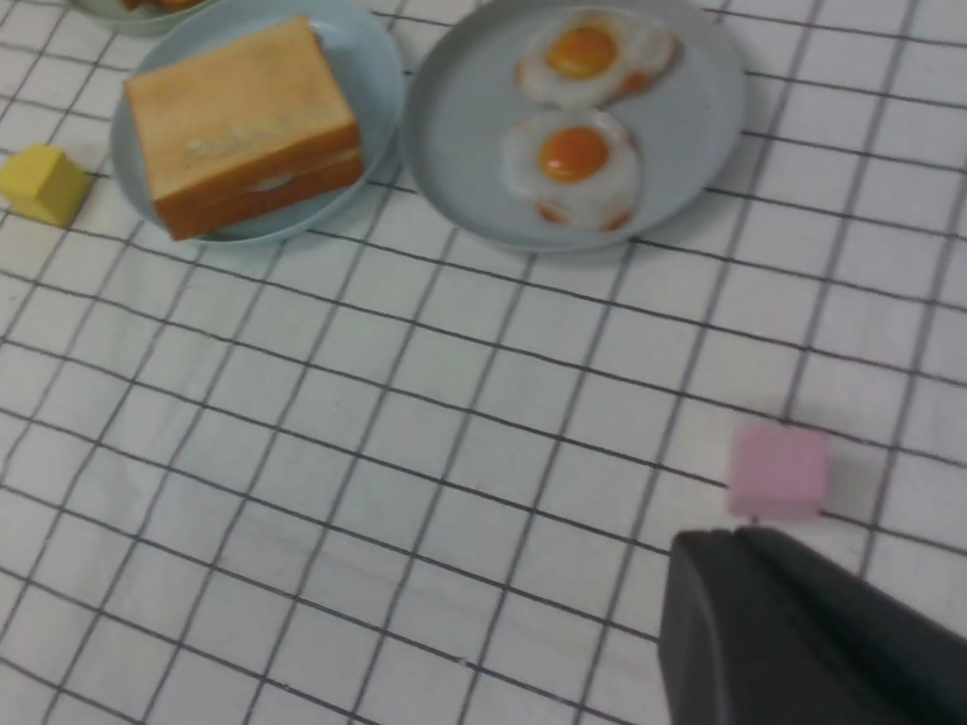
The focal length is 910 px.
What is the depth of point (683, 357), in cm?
45.8
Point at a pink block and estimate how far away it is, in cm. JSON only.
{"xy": [778, 476], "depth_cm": 39.3}
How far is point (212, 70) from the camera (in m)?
0.542
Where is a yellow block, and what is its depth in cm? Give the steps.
Position in the image: (44, 182)
Opposite edges: (24, 215), (61, 151)
Span in pixels = sqrt((61 - 24)^2 + (215 - 151)^2) = 74 px
Physical span: about 4.8 cm
Distance = focal length * physical span / span in pixels = 910 * 4.8 / 74 = 59.0 cm
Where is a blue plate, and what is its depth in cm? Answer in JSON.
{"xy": [362, 51], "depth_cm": 57.3}
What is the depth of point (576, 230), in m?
0.496
